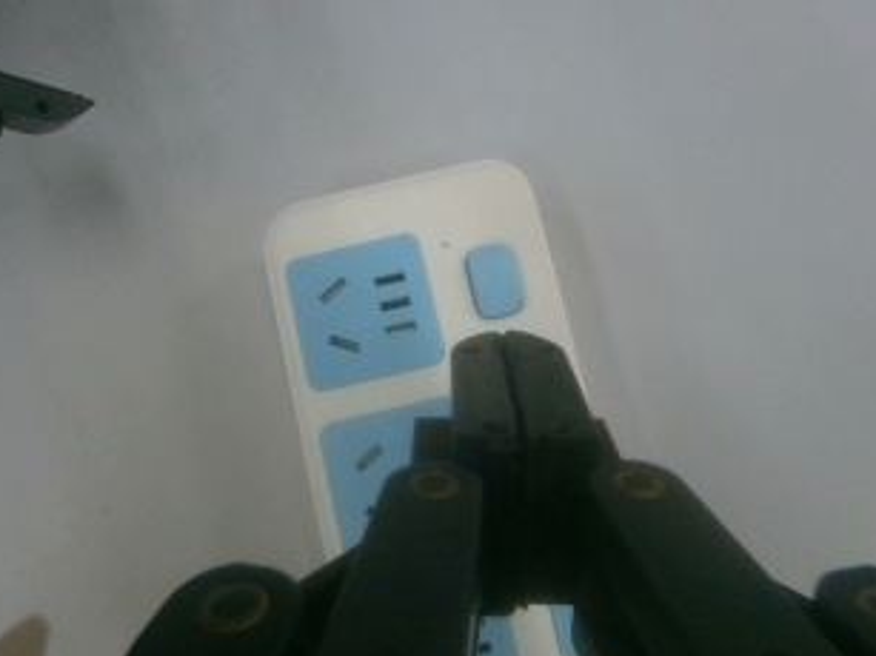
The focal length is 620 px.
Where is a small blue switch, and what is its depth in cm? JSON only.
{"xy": [495, 280], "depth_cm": 15.4}
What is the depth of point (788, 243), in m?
0.185
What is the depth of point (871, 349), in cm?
18.1
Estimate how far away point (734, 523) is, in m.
0.176
